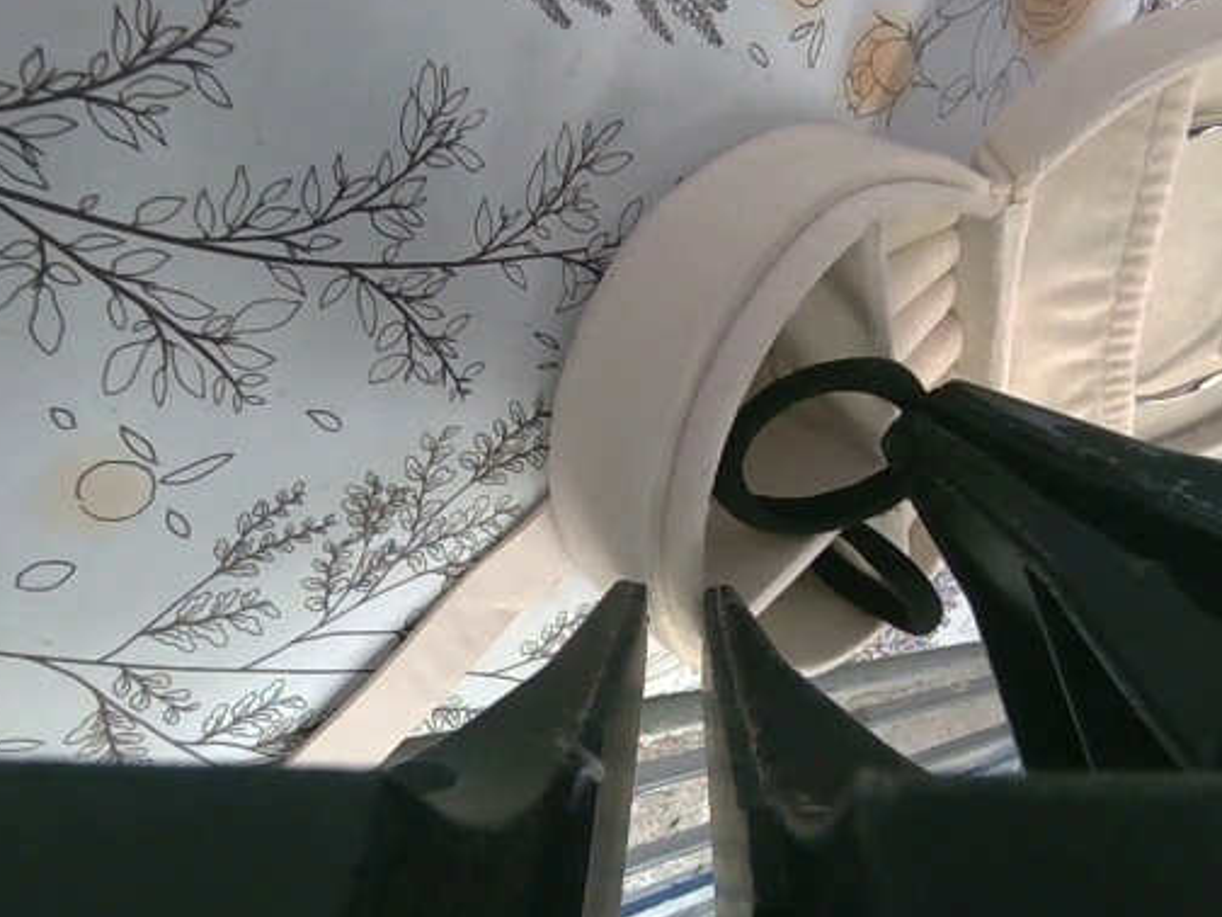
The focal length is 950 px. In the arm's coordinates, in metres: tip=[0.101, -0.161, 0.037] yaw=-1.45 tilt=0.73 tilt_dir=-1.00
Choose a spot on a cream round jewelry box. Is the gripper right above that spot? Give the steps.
Cream round jewelry box: at (1189, 231)
Spot straight below the gripper: (604, 560)
Error right in the image ~ 0.121 m
Error up in the image ~ 0.040 m
Image right, in the arm's axes = (cos(yaw), sin(yaw)) = (cos(-1.45), sin(-1.45)) = (0.121, -0.993)
Image up, in the arm's axes = (-sin(yaw), cos(yaw)) = (0.993, 0.121)
Move = error right * image right + error up * image up = 0.121 * (0.121, -0.993) + 0.040 * (0.993, 0.121) = (0.054, -0.115) m
New position = tip + move = (0.101, -0.161) + (0.054, -0.115) = (0.155, -0.276) m
Length of the move = sqrt(0.054**2 + (-0.115)**2) = 0.127 m
Lined up (within 0.02 m)? 0.127 >= 0.02, so no
